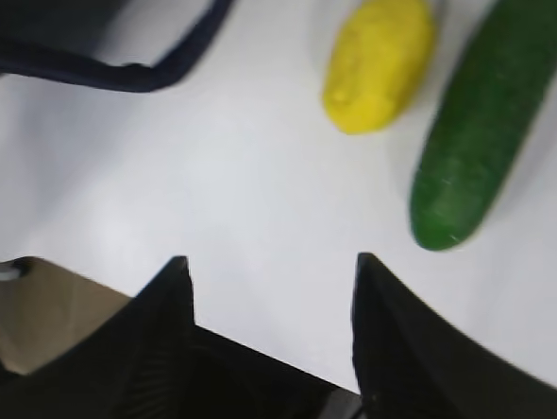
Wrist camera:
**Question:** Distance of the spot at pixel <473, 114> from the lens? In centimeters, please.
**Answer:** 20.6 centimeters

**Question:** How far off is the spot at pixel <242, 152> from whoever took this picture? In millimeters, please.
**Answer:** 336 millimeters

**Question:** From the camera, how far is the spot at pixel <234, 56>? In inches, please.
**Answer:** 12.8 inches

